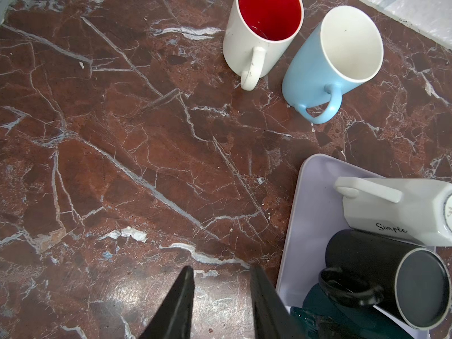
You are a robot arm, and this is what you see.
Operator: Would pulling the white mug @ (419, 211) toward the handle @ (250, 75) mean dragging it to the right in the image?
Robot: no
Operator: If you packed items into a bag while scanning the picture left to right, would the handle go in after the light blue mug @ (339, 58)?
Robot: no
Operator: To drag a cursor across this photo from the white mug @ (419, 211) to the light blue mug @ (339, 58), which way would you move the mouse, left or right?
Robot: left
